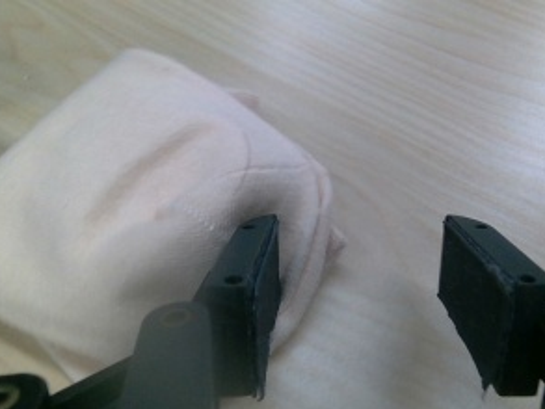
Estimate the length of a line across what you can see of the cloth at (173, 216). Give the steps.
Physical size ≈ 6.5 cm
Edge pixels: (45, 345), (266, 124)
Size in the image = √((266 - 45)² + (345 - 124)²) = 313 px
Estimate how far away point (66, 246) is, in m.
0.077
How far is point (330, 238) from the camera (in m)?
0.124
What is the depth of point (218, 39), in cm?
17.9
